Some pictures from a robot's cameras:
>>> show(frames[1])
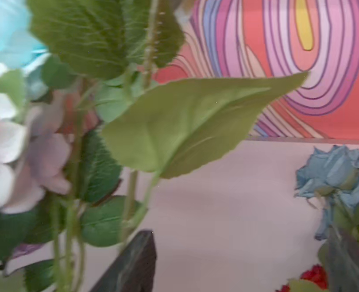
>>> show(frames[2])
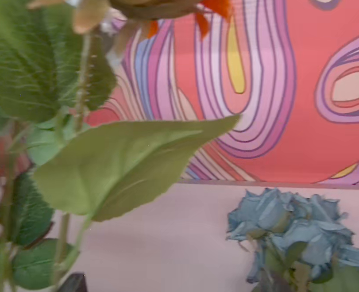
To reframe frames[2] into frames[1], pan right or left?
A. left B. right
A
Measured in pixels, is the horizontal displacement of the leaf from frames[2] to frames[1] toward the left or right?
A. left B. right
B
